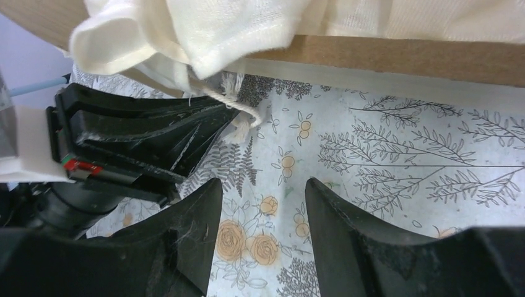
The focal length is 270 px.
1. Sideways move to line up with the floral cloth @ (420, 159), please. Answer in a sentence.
Laterally, the floral cloth @ (420, 159) lies away from the gripper tips by 4.4 in right.
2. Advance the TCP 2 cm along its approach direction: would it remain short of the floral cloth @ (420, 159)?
Yes.
